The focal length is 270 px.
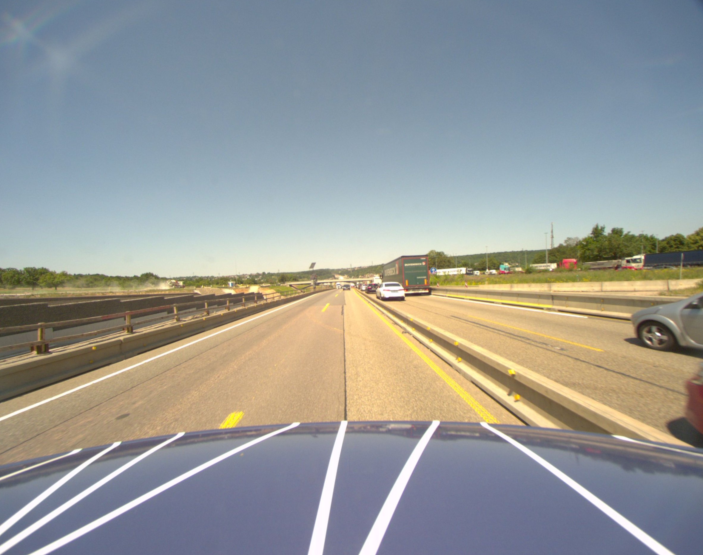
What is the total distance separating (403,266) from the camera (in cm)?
2566

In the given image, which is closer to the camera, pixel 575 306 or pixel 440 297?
pixel 575 306

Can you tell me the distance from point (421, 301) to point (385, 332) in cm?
1333

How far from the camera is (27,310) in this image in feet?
94.0

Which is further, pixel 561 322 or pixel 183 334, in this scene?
pixel 561 322

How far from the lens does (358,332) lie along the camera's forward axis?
8.92 meters

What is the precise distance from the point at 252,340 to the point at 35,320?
38904 mm

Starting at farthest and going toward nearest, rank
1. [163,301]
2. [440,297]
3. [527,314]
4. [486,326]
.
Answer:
[163,301] → [440,297] → [527,314] → [486,326]

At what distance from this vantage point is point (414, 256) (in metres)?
25.9

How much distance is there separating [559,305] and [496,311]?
2444 millimetres

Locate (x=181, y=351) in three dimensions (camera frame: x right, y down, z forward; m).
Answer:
(-4.63, 2.01, 7.17)

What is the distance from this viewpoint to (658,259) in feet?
219

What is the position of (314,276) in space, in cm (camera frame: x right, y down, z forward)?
(-774, -10, 5620)

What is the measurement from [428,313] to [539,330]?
562cm

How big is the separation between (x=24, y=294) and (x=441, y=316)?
108 m

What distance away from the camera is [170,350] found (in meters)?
7.46

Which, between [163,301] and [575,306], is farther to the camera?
[163,301]

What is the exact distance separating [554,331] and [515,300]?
22.1 ft

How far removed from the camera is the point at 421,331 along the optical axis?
6.51m

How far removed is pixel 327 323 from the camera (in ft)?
36.1

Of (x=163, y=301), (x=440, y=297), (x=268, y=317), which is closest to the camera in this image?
(x=268, y=317)

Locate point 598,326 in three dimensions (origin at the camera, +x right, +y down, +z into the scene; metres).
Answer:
(7.66, 1.53, 8.64)

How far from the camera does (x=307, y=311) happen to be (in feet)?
52.0
